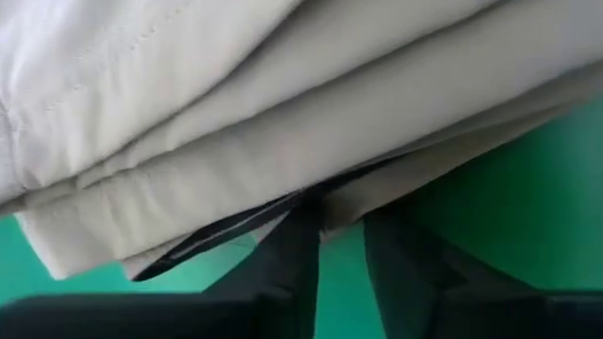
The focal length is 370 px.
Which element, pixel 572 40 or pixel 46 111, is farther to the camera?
pixel 46 111

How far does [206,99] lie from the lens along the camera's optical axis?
0.081m

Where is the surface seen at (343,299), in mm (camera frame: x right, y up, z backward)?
(14, -41, -120)

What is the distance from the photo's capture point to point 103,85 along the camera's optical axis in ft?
0.296

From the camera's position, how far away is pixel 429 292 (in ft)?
0.207

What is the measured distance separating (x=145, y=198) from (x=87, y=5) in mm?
51

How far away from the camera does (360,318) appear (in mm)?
118

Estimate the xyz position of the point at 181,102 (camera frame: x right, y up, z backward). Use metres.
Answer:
(-0.026, 0.015, -0.081)

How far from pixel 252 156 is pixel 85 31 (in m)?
0.053

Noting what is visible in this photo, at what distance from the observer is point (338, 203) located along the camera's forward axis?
0.097 meters

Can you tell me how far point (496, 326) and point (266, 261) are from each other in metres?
0.038

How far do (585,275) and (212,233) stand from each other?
3.73 inches

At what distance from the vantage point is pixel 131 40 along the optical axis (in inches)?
3.35

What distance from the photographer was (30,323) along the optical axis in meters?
0.035

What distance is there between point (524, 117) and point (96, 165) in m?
0.106

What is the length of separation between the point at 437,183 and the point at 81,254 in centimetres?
10.4

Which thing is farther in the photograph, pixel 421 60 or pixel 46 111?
pixel 46 111

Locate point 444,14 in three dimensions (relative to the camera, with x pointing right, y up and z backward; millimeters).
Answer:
(25, 28, -65)

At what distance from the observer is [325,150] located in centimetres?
8.1

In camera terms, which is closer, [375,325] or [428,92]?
[428,92]

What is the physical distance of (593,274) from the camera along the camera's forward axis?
89 millimetres
